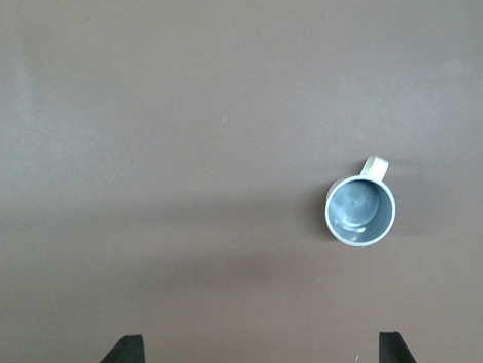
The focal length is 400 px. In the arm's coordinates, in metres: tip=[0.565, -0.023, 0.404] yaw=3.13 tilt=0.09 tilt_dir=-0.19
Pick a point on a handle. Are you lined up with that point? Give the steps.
Handle: at (375, 167)
Spot straight below the gripper: (306, 207)
Gap right in the picture ≈ 0.094 m
Gap up in the picture ≈ 0.056 m
Picture right, in the arm's axes = (cos(yaw), sin(yaw)) = (cos(3.13), sin(3.13)) = (-1.000, 0.012)
Picture up, in the arm's axes = (-sin(yaw), cos(yaw)) = (-0.012, -1.000)
Move = gap right × picture right + gap up × picture up = 0.094 × (-1.000, 0.012) + 0.056 × (-0.012, -1.000) = (-0.095, -0.055) m
New position = tip + move = (0.565, -0.023) + (-0.095, -0.055) = (0.470, -0.078) m
Distance to move = √((-0.095)² + (-0.055)²) = 0.110 m
Lined up (within 0.02 m)? 0.110 ≥ 0.02, so no
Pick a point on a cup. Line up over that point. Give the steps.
Cup: at (361, 208)
Spot straight below the gripper: (306, 207)
Gap right in the picture ≈ 0.079 m
Gap up in the picture ≈ -0.003 m
Picture right, in the arm's axes = (cos(yaw), sin(yaw)) = (cos(3.13), sin(3.13)) = (-1.000, 0.012)
Picture up, in the arm's axes = (-sin(yaw), cos(yaw)) = (-0.012, -1.000)
Move = gap right × picture right + gap up × picture up = 0.079 × (-1.000, 0.012) + (-0.003) × (-0.012, -1.000) = (-0.079, 0.004) m
New position = tip + move = (0.565, -0.023) + (-0.079, 0.004) = (0.486, -0.019) m
Distance to move = √((-0.079)² + 0.004²) = 0.079 m
Already lined up (within 0.02 m)? 0.079 ≥ 0.02, so no
